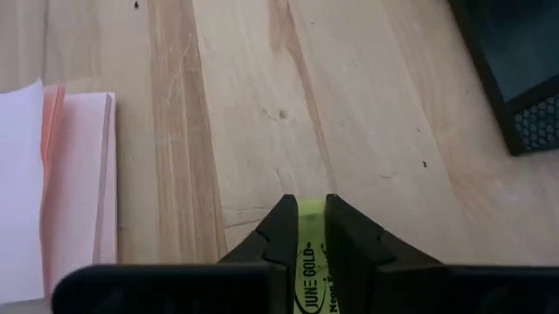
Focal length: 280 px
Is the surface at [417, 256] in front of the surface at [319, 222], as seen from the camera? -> Yes.
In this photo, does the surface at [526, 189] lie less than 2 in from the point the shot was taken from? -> No.
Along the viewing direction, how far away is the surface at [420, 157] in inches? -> 4.4 in.
